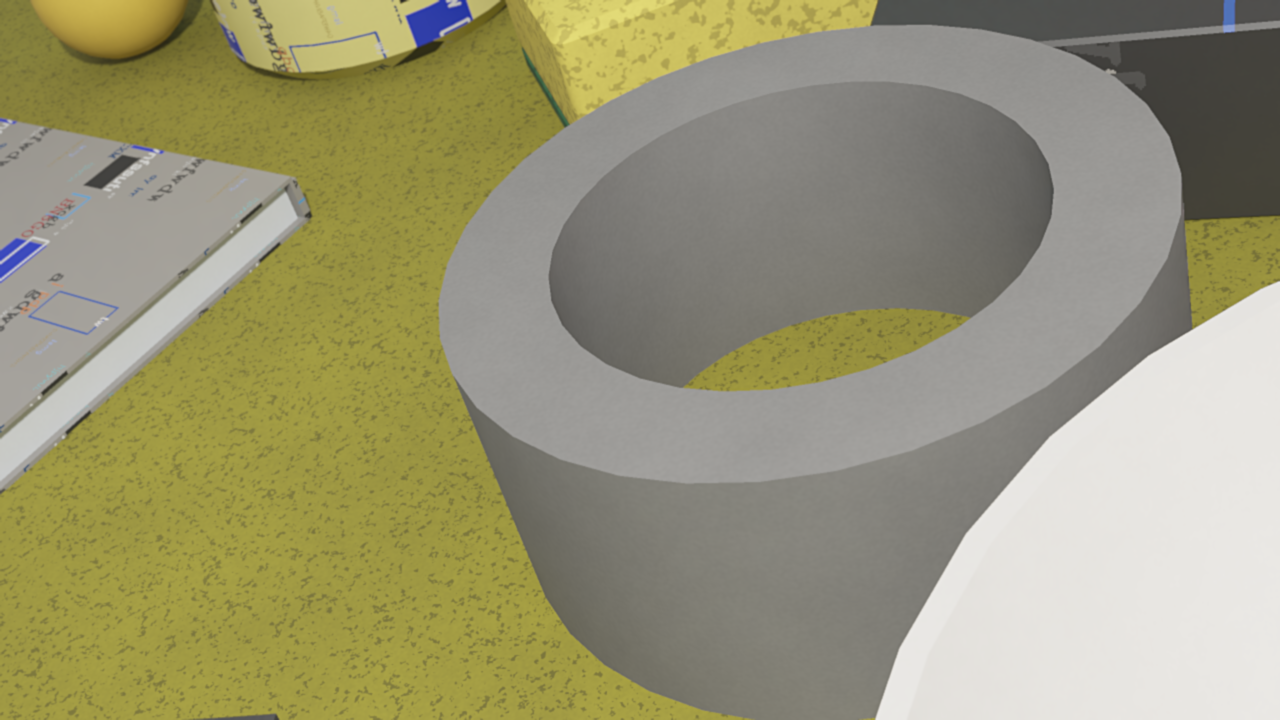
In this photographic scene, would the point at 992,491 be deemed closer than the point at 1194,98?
Yes

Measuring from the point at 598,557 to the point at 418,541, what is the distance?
0.065 metres

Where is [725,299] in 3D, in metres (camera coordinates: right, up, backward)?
(0.015, 0.011, -0.314)

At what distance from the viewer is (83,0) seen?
0.458 m

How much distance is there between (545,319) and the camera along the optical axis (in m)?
0.259

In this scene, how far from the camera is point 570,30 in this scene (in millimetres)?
353

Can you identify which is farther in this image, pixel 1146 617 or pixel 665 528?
pixel 665 528

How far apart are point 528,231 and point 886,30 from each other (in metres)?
0.072

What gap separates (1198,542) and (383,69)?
287mm

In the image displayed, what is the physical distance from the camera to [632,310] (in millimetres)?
299

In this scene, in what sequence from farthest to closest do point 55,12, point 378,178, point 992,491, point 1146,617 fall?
point 55,12, point 378,178, point 992,491, point 1146,617

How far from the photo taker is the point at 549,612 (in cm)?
28.1

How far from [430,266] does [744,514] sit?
0.517 feet

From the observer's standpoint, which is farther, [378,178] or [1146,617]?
[378,178]

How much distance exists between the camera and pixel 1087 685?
0.634 ft

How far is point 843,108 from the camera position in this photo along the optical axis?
29.2 centimetres

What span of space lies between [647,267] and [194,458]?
100 millimetres

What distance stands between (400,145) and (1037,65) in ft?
0.581

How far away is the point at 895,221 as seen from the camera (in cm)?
30.5

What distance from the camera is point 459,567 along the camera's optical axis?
295 millimetres

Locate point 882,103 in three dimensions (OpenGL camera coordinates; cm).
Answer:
(4.0, 4.2, -28.9)

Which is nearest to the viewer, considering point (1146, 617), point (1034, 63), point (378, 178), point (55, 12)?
point (1146, 617)

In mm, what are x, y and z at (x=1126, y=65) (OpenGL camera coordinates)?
(82, 50, -298)
